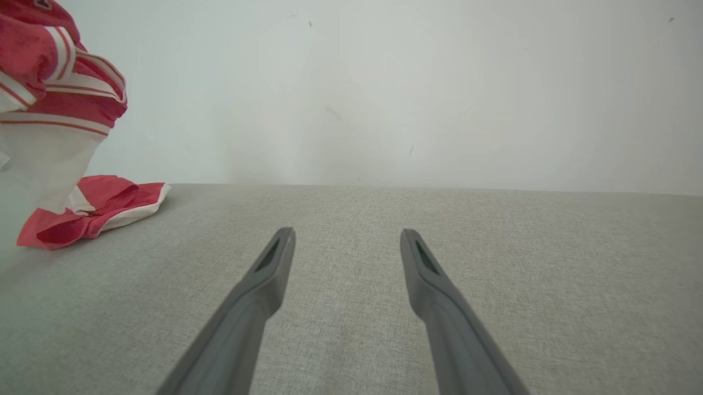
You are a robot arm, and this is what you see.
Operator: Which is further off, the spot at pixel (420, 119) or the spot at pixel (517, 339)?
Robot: The spot at pixel (420, 119)
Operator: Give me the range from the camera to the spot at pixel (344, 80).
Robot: Around 20.0 in
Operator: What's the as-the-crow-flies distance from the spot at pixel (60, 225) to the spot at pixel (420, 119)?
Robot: Around 21.5 in
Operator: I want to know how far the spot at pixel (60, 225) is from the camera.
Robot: Around 12.1 in
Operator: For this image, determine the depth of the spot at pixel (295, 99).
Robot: Around 21.8 in
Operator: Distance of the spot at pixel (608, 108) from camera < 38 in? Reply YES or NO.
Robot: YES
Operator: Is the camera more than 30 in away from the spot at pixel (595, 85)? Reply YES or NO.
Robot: NO
